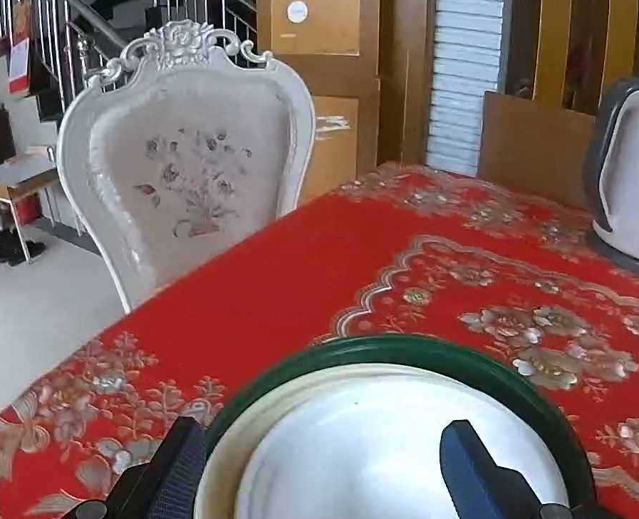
Can you estimate how far the spot at x=75, y=36 is from the spot at x=512, y=240? Use cm.
Answer:
236.5 cm.
From this vantage point, how far off is the spot at x=512, y=240? Use cm.
Answer:
52.8 cm.
From the camera's point of view, is the spot at x=531, y=134 or the spot at x=42, y=97 farther away?
Answer:
The spot at x=42, y=97.
Based on this photo, what's the distance between the spot at x=42, y=97 and the spot at x=97, y=186? Use cm.
Answer:
215.5 cm.
Let me know the depth of the spot at x=97, y=186. Use cm.
Answer:
67.7 cm.
Distance, the spot at x=531, y=134 to the spot at x=13, y=325? Use cm.
Answer:
202.7 cm.
Give the depth of the spot at x=13, y=325 relative to the camera. Use cm.
Answer:
156.2 cm.
Estimate the camera's range to the spot at x=75, y=36. Use cm.
Answer:
187.0 cm.
